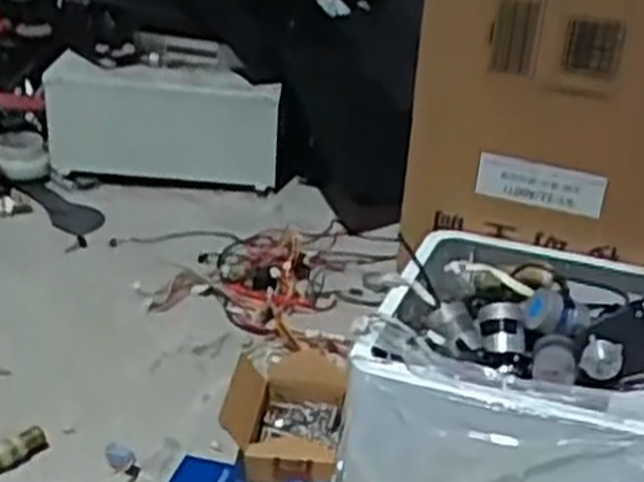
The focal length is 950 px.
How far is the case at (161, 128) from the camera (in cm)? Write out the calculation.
Edge pixels: (45, 111), (278, 129)
Real size ≈ 39.5 cm
Size in the image = √((278 - 45)² + (129 - 111)²) = 234 px
Depth = focal length · real size / size in the image = 950 · 39.5 / 234 = 160.4 cm
